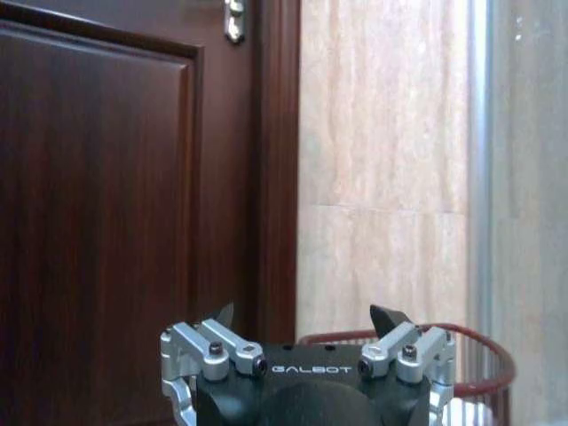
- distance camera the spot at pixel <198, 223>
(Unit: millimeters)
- Around 646 millimeters
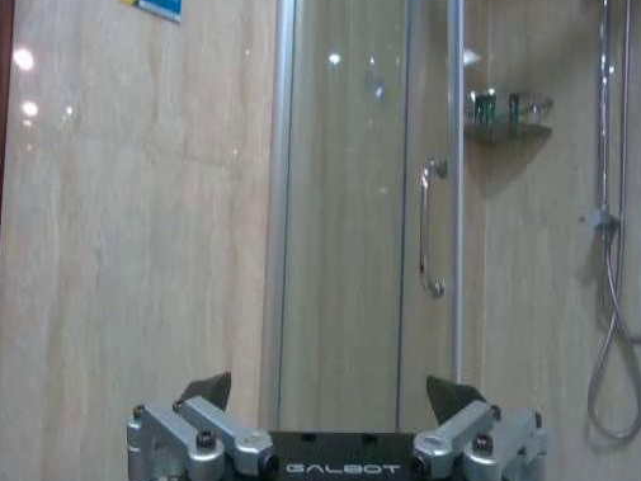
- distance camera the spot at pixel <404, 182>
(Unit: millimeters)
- Around 690 millimeters
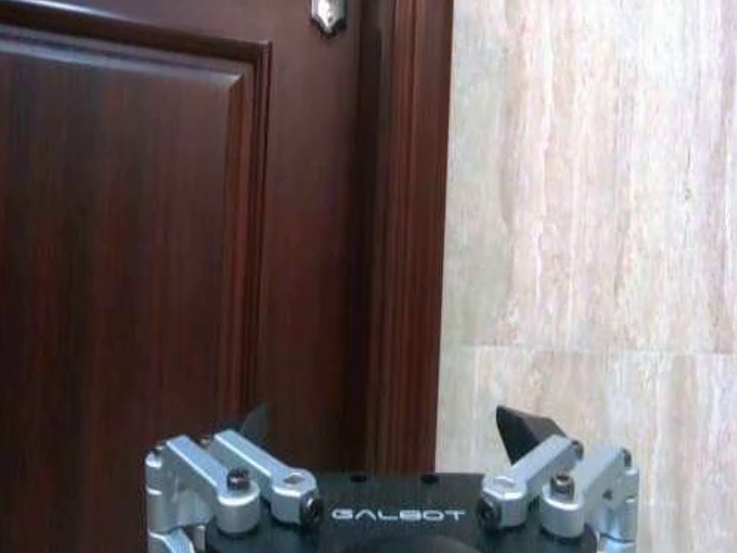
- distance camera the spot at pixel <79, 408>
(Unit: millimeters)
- Around 556 millimeters
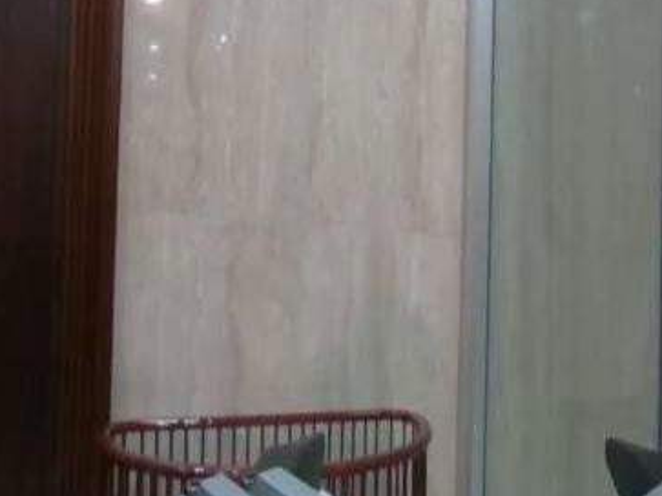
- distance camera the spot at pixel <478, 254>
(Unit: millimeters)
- Around 912 millimeters
